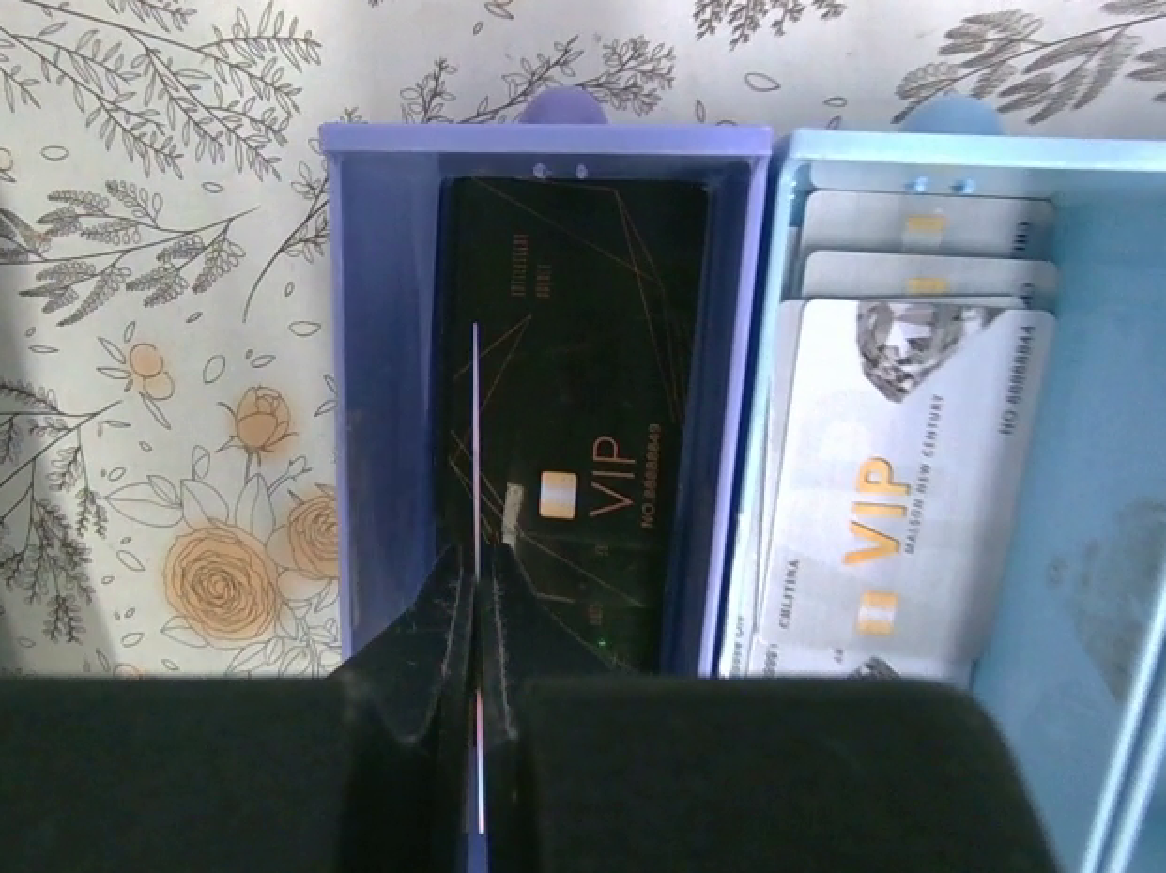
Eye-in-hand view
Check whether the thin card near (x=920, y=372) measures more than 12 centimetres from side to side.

no

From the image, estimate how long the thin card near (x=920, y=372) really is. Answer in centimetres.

8.5 centimetres

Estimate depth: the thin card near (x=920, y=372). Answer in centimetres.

18.0 centimetres

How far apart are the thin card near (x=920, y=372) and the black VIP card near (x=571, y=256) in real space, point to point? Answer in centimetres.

8.3 centimetres

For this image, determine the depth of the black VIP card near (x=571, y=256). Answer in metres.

0.185 metres

